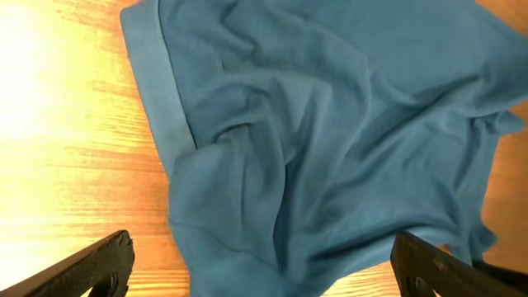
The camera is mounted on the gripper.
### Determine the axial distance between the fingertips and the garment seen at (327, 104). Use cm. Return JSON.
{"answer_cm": 21.3}

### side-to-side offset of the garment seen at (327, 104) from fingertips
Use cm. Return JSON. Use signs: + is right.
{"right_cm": 6.9}

